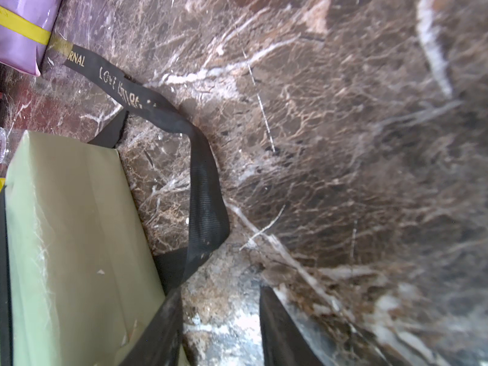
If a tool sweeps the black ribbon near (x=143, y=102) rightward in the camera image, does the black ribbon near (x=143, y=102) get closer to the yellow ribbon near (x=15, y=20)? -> no
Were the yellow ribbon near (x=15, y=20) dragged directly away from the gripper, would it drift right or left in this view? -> left
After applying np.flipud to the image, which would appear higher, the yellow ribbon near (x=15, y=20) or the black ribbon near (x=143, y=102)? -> the black ribbon
